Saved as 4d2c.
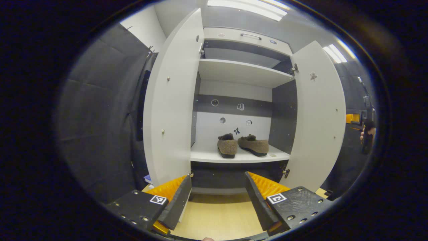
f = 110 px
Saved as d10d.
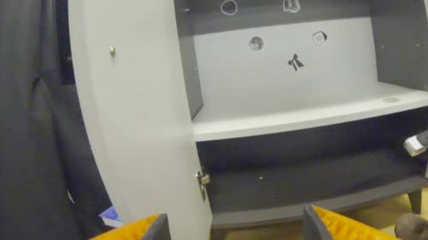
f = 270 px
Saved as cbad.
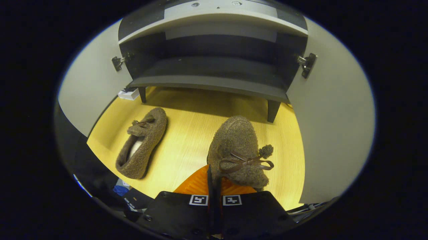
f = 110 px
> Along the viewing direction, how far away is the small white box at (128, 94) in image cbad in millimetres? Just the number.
333
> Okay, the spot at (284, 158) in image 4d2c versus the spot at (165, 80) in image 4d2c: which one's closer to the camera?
spot at (165, 80) in image 4d2c
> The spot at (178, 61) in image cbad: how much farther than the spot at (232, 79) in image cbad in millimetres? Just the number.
90
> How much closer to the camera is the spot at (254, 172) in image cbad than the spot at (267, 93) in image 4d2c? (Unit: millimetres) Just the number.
577
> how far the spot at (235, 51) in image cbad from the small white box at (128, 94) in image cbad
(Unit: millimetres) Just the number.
486
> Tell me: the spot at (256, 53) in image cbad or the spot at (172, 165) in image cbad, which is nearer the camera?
spot at (172, 165) in image cbad
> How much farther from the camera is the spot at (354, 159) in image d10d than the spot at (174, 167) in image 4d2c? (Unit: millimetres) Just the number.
363
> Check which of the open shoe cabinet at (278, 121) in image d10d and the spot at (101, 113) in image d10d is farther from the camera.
open shoe cabinet at (278, 121) in image d10d
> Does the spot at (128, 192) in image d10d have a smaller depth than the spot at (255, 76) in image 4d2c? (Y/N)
Y
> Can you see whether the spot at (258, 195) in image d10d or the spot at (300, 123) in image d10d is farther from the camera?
spot at (258, 195) in image d10d
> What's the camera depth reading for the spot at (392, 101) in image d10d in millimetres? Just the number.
448
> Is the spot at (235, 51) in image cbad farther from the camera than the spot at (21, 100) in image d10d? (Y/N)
N
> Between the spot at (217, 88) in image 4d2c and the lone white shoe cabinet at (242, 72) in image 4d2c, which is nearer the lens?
lone white shoe cabinet at (242, 72) in image 4d2c
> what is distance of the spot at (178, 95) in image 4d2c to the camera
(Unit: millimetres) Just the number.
237
